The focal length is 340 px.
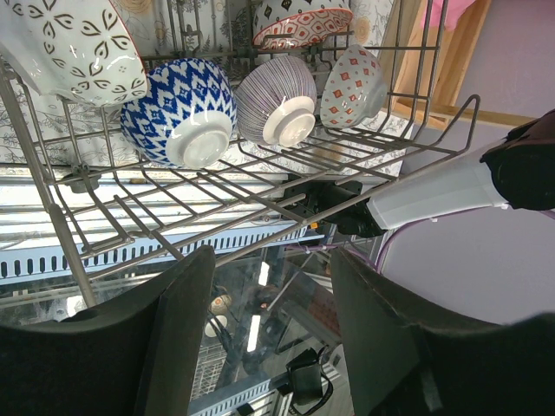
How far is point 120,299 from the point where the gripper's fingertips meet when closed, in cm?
6.9

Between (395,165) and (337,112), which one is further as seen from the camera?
(395,165)

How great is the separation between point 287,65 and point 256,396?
0.668 meters

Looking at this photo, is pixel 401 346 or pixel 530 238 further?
pixel 530 238

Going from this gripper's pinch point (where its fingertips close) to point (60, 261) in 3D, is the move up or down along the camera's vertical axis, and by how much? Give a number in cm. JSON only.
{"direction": "down", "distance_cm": 3.6}

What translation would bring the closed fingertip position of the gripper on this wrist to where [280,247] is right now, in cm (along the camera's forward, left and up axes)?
(46.5, -1.0, -4.3)

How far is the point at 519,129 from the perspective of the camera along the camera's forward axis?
0.322 meters

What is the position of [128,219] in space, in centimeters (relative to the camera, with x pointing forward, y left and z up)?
(41.7, 18.1, -0.8)

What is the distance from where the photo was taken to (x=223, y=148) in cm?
32.9

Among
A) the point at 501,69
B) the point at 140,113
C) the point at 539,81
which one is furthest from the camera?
the point at 501,69

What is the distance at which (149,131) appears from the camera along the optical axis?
0.293 metres

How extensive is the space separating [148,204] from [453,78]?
0.661 metres

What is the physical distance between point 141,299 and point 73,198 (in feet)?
1.107

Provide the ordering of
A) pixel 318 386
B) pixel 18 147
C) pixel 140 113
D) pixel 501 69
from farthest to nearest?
pixel 318 386, pixel 501 69, pixel 18 147, pixel 140 113

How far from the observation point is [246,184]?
51.5cm

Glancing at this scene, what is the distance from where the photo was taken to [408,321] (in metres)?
0.074

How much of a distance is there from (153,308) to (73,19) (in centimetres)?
19.1

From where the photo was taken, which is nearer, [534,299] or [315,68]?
[315,68]

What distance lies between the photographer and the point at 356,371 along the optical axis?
111 millimetres

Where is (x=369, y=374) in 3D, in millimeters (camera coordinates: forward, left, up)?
(95, -26, -46)

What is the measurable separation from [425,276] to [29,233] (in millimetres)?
788

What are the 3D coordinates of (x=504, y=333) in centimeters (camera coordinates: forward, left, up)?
(4.3, -2.9, -1.5)

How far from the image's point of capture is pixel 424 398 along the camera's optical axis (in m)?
0.065

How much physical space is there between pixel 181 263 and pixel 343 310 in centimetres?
6.5

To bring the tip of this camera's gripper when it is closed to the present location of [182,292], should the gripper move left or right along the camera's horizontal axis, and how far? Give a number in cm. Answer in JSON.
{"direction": "left", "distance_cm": 2.6}

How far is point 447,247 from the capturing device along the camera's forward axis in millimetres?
778

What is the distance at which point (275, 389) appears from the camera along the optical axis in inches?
30.23
